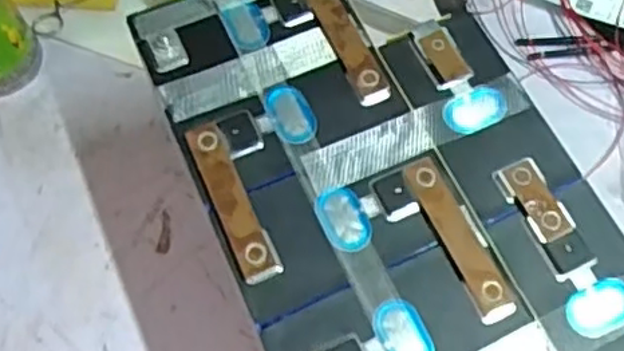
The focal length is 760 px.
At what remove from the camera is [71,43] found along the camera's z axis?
775mm

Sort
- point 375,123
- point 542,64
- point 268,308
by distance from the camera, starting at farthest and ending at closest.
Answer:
point 542,64, point 375,123, point 268,308

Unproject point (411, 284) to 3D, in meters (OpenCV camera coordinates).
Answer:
(0.059, 0.064, 0.452)

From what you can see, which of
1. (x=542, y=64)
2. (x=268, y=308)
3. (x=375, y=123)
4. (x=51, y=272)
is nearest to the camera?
(x=268, y=308)

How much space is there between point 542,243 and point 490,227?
0.033 m

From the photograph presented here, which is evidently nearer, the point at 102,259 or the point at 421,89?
the point at 421,89

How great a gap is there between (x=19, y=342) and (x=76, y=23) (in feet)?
1.039

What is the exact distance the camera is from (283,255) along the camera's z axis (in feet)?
1.515

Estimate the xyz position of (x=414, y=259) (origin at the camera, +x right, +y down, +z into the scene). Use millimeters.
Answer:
(61, 50, 458)

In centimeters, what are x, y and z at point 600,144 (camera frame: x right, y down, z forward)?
(27.6, -3.0, 71.3)

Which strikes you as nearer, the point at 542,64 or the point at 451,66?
the point at 451,66

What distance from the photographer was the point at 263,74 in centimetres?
51.4

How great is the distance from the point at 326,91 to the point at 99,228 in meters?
0.287

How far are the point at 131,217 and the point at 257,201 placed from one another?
0.258m

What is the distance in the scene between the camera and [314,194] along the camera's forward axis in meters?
0.476

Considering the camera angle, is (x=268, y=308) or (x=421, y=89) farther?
(x=421, y=89)

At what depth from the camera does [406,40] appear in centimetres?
52.5

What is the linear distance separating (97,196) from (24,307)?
0.363ft

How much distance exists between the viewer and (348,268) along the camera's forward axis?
0.458 m

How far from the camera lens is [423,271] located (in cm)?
45.5

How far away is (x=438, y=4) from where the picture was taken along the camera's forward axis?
0.801 metres

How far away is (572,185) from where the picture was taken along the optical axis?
1.575 feet

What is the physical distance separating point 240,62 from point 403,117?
116 millimetres
